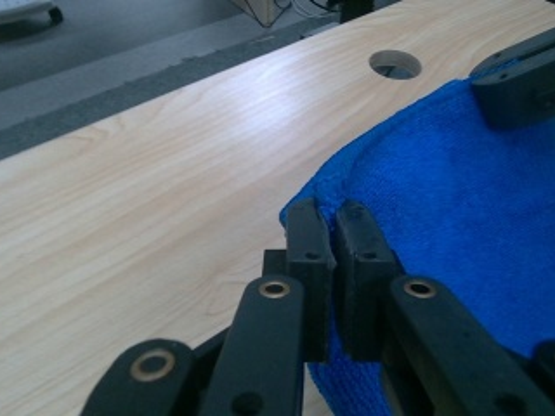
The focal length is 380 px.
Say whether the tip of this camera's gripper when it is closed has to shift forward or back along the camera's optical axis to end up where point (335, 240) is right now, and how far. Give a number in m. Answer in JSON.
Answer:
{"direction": "back", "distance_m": 0.019}

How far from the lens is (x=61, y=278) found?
0.215m

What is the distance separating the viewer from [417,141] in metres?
0.130

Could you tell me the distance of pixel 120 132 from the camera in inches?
11.39

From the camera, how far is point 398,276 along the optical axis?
75 mm

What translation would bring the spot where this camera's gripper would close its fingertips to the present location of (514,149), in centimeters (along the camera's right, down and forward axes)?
(8.3, -3.1, 3.6)

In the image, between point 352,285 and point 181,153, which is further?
point 181,153

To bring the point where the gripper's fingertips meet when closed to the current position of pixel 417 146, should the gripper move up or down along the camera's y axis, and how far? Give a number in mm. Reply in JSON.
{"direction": "up", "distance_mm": 29}

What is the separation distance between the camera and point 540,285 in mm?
160

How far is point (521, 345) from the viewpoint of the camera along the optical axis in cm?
15.4

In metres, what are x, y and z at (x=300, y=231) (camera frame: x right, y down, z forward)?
(0.006, 0.006, 0.090)

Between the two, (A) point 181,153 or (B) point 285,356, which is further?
(A) point 181,153

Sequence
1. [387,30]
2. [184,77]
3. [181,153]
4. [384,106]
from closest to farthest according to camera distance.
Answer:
[181,153] < [384,106] < [387,30] < [184,77]

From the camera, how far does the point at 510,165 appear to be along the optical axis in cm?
14.9

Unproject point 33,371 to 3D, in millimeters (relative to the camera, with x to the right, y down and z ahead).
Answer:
(-119, 80, 185)

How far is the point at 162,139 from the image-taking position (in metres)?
0.285

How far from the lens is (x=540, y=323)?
15.8 centimetres

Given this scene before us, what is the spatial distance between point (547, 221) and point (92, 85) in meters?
1.412

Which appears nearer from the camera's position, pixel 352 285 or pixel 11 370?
pixel 352 285

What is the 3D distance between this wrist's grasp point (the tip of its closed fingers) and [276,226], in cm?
12.5

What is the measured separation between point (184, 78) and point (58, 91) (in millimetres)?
416

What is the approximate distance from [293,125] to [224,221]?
0.103 m

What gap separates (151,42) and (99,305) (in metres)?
1.479

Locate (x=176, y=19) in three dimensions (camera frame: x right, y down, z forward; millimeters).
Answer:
(-419, -780, 1561)

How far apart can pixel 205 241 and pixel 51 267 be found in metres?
0.089

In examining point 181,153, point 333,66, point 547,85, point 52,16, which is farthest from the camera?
point 52,16
